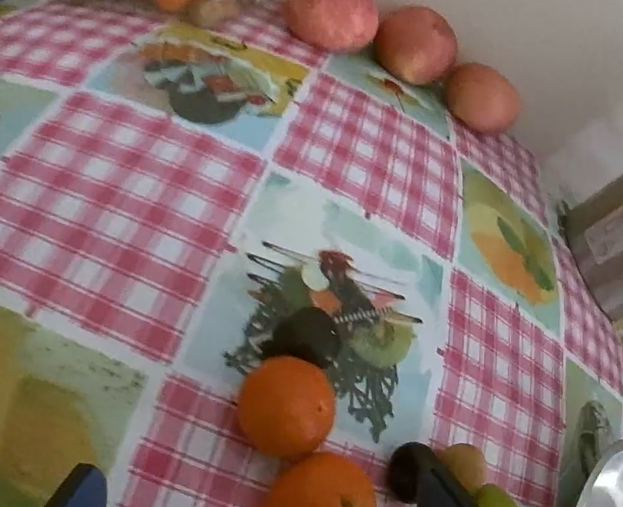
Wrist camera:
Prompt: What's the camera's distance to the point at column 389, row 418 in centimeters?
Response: ~16.8 centimeters

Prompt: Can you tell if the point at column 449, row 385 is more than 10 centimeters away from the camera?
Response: yes

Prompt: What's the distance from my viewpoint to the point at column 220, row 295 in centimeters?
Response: ~16.5 centimeters

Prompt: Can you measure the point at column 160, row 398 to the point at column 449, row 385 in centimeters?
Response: ~14.1 centimeters

